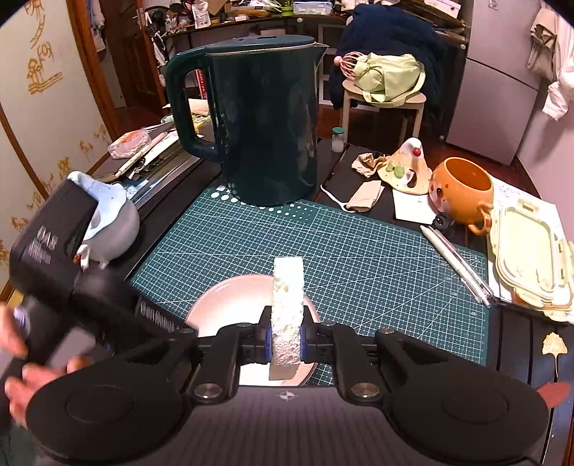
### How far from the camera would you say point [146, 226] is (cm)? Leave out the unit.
38.4

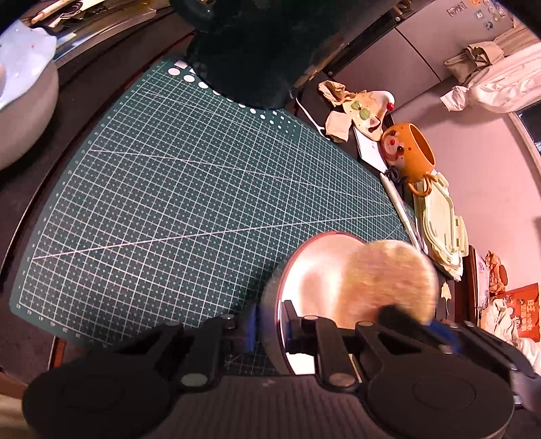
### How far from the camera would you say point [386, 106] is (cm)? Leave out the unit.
33.1

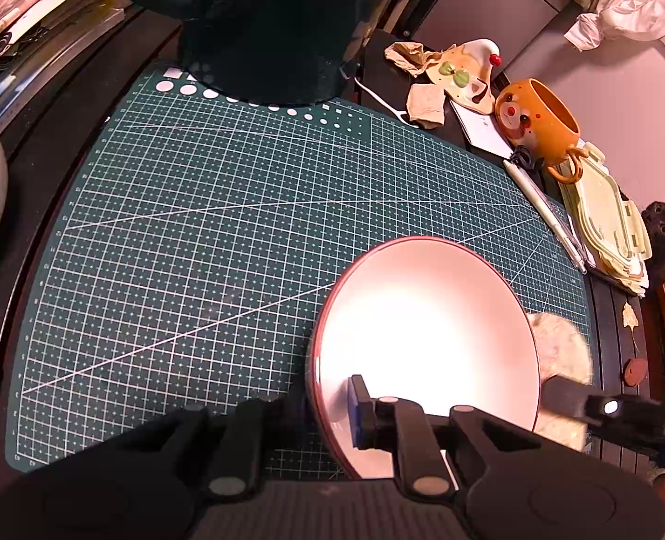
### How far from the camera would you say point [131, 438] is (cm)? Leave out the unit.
6.7

